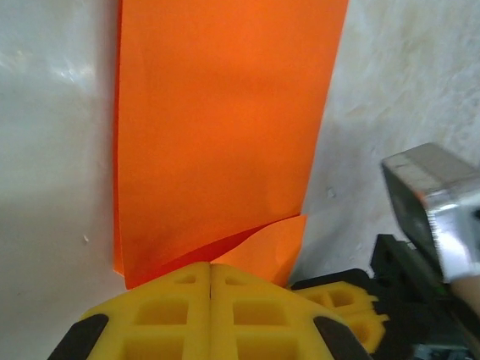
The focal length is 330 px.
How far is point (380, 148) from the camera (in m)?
0.22
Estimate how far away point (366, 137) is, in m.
0.20
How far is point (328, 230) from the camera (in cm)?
19.5
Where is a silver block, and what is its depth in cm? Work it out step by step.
Pixel: (437, 198)
Endpoints: (425, 144), (462, 277)
Span in pixels = sqrt((462 - 425)^2 + (277 - 144)^2) = 138 px
Physical span ≈ 5.2 cm
Distance = focal length * physical span / span in pixels = 330 * 5.2 / 138 = 12.4 cm
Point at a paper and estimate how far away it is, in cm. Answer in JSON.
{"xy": [222, 107], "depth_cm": 10.8}
